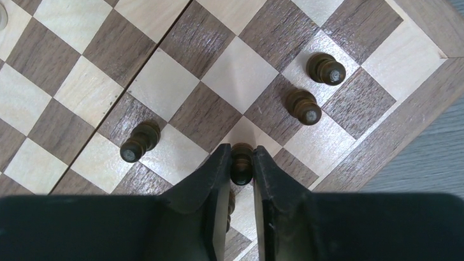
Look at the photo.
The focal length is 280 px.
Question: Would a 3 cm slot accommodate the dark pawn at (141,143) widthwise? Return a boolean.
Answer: True

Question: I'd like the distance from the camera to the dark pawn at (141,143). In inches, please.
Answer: ~5 in

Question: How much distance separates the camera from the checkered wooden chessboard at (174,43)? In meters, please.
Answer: ~0.14 m

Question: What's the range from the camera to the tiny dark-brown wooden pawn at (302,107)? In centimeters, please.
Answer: ~13 cm

